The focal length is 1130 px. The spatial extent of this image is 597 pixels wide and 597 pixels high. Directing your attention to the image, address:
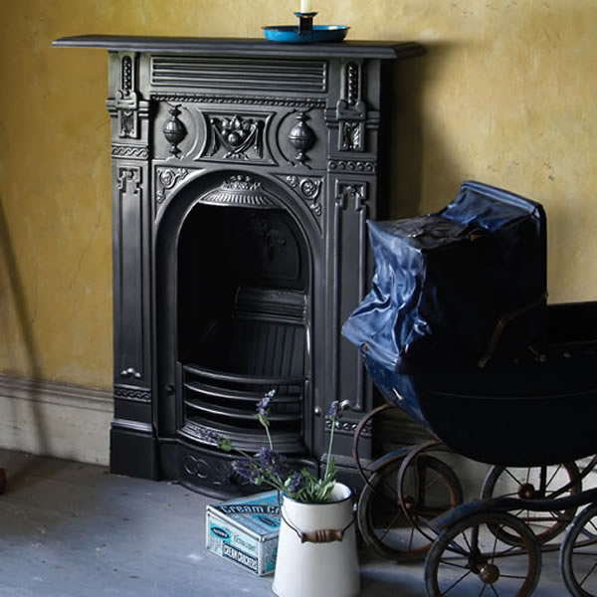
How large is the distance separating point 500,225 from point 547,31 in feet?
2.87

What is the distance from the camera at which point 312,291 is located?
150 inches

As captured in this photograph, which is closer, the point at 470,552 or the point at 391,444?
the point at 470,552

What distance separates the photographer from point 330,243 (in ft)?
12.2

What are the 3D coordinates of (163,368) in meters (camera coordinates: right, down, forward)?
(-0.49, 0.25, 4.09)

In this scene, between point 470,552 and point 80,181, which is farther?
point 80,181

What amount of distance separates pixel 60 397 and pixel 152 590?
1218 millimetres

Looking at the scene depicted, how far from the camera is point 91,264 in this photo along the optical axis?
423 centimetres

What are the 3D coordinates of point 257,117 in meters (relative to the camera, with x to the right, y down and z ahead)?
(-0.14, -0.60, 3.73)

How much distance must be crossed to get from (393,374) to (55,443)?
5.95 feet

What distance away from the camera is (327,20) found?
3.74 m

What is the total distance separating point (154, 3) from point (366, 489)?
182 cm

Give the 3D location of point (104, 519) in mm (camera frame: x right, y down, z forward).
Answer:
(-653, 747, 3822)

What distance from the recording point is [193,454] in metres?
4.02

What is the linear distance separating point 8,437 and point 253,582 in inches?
59.2

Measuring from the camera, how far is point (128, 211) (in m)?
3.98

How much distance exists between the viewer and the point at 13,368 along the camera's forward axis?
175 inches

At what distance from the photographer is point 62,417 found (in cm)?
438

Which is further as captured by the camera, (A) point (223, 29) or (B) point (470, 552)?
(A) point (223, 29)

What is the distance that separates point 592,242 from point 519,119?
0.45 meters

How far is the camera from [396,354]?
2.91 m
